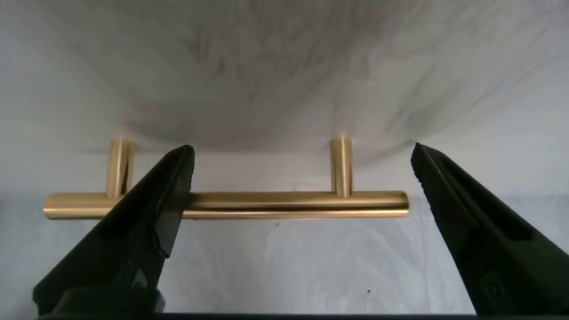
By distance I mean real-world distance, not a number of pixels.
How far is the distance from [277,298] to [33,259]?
0.443 metres

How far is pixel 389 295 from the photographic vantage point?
501 millimetres

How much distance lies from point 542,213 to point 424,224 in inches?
9.14

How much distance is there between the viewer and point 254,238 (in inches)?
20.52

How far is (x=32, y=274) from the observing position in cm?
50.4

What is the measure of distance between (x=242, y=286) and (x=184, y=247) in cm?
12.4

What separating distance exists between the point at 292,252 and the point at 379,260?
157mm

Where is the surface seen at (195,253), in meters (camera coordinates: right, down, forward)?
(-0.158, 0.167, 0.514)

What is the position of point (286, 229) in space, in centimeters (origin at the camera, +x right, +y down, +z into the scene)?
(0.6, 12.6, 52.5)

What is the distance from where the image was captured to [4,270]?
0.505 metres

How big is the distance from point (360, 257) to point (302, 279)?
0.363 feet

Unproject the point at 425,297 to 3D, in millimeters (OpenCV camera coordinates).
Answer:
(249, 240, 501)

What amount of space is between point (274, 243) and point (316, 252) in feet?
0.251

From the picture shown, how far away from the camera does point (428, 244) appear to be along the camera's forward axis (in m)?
0.524

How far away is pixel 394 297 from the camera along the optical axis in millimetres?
501

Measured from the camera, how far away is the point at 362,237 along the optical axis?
1.721 feet

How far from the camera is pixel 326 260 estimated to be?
0.514 metres

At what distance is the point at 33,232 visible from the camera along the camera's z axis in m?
0.522
